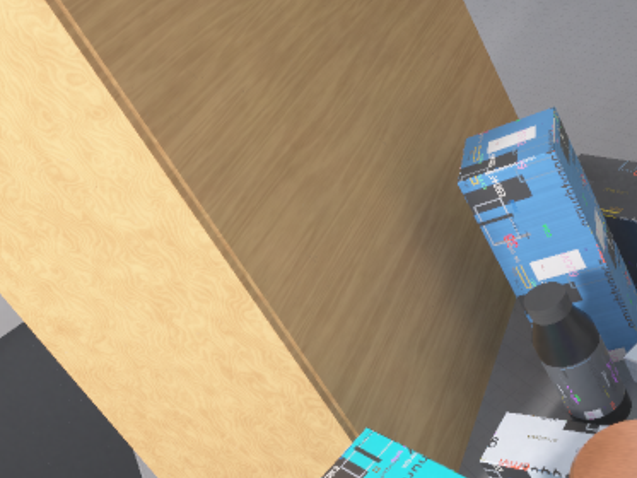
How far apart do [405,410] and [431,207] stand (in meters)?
0.172

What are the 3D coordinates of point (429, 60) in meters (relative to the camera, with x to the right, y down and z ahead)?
(0.097, -0.156, 0.731)

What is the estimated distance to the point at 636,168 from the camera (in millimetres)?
701

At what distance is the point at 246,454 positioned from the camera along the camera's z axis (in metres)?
0.624

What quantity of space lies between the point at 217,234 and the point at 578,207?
0.854ft

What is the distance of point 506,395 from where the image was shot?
69.3cm

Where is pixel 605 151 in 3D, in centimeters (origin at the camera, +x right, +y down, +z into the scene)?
(31.4, -9.6, 91.7)

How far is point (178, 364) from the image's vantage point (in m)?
0.584

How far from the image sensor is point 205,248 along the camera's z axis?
49.3 cm

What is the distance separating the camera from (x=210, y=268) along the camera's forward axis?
0.503 m

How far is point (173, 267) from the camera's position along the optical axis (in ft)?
1.695

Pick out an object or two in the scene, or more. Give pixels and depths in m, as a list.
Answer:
- bottle (576,357): 0.579 m

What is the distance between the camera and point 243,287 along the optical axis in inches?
19.77
